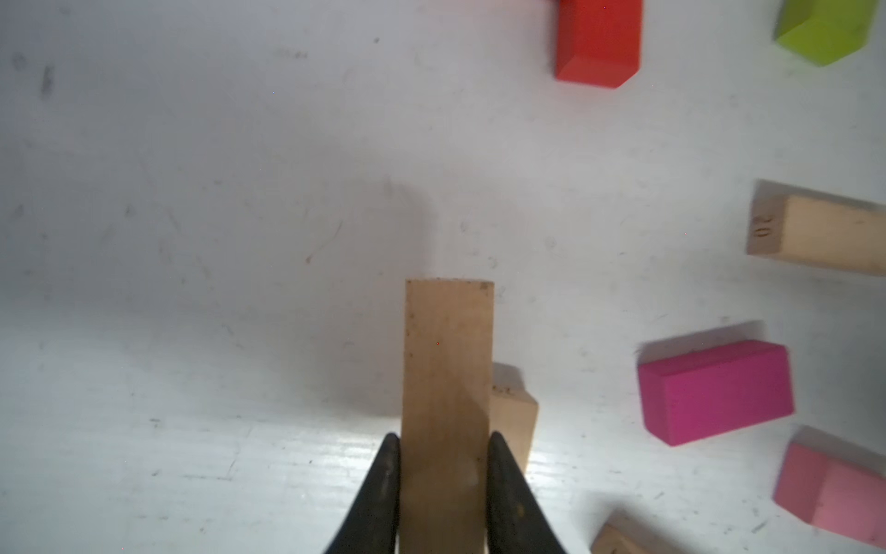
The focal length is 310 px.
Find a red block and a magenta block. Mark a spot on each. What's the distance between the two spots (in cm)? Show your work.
Red block: pixel (601, 26), depth ≈ 11.9 cm
Magenta block: pixel (721, 389), depth ≈ 12.8 cm
Offset in the image plane ≈ 14.4 cm
Depth offset = 12.8 - 11.9 = 0.9 cm
Straight-line distance = √(offset in the image plane² + depth offset²) = √(14.4² + 0.9²) = 14.4 cm
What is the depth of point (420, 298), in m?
0.082
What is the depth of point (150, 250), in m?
0.116
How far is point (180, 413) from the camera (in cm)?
11.8
